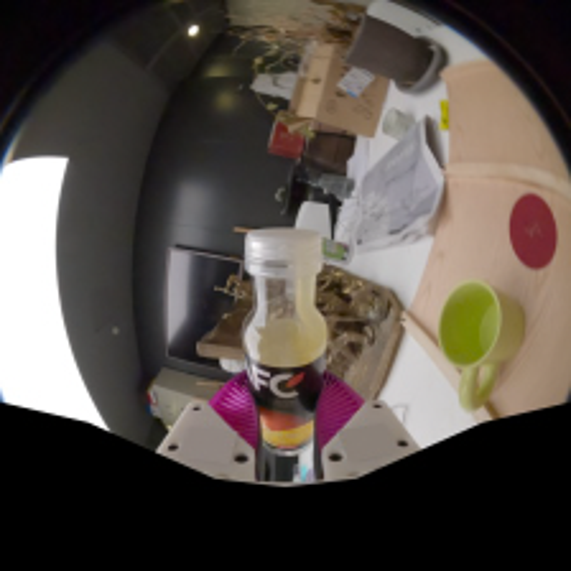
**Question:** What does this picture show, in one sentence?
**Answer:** A gripper with magenta fingers holds a clear bottle with a dark label in a cluttered room.

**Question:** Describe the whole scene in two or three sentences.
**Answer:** This is a fisheye view, turned on its side, of a room with dark walls and a bright white area on the left. In front, a gripper with magenta ribbed fingers holds a bottle with a white cap and pale yellow liquid. To the right are a green mug and a dark red round disc on a light wood surface, with papers, a cardboard box and other clutter behind.

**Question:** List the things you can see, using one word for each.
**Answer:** Bottle, mug, gripper, box, paper, table, wall

**Question:** how far is it point (151, 166) to the lime-green cup at (470, 322)
**Answer:** About 2.97 m

**Question:** distance point (177, 279) and point (294, 169)
**Answer:** About 1.74 m

